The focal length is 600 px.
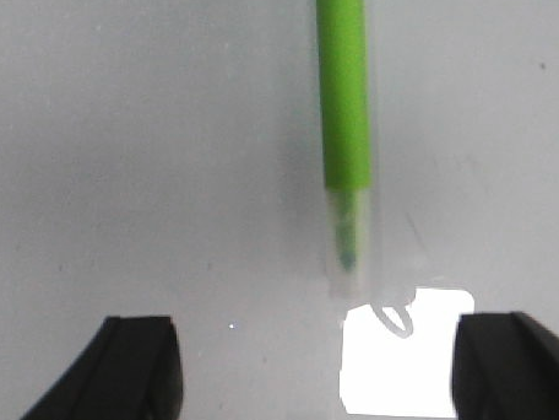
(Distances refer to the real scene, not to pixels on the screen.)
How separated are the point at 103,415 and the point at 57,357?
0.141m

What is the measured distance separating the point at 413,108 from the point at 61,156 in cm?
12.2

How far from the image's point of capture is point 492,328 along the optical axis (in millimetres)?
104

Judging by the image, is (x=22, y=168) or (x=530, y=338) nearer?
(x=530, y=338)

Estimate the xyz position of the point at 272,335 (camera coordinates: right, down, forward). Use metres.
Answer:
(-0.002, 0.044, 0.213)

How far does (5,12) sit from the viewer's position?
0.208m

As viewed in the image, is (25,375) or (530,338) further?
(25,375)

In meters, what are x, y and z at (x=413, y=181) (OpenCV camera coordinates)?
(0.047, -0.010, 0.207)

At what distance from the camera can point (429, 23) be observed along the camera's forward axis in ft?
0.669

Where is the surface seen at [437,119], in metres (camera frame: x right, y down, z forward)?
(0.054, -0.031, 0.206)

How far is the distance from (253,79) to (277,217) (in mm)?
48

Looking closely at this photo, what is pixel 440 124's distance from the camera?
20.6 cm

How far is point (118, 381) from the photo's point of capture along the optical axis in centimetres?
9.3

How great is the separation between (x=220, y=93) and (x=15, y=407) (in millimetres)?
130

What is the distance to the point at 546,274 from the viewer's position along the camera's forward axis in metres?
0.208

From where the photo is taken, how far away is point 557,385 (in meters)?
0.087

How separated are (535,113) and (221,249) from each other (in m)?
0.118

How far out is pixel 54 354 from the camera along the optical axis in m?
0.215

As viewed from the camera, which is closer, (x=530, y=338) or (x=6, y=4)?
(x=530, y=338)

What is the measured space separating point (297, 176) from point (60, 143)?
0.082 meters

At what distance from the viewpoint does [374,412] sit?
0.214 meters
